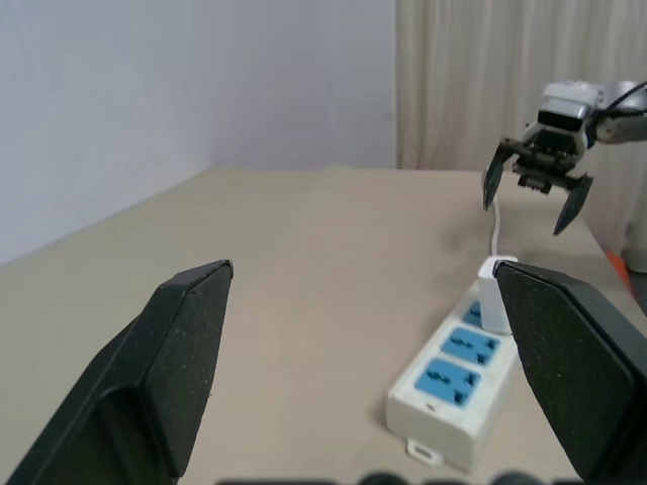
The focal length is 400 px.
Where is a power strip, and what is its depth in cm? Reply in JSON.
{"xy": [443, 404], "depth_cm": 24.3}
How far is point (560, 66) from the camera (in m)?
1.193
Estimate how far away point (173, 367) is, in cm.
6.6
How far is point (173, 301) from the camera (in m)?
0.072
